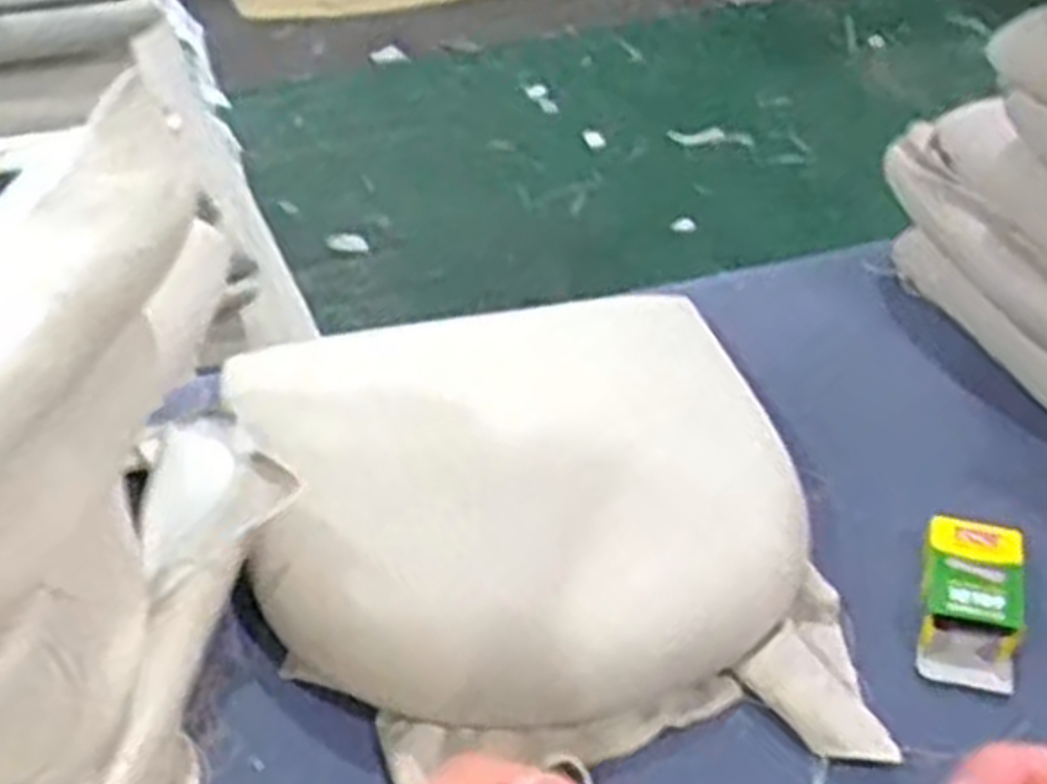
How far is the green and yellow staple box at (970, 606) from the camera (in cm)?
105.1
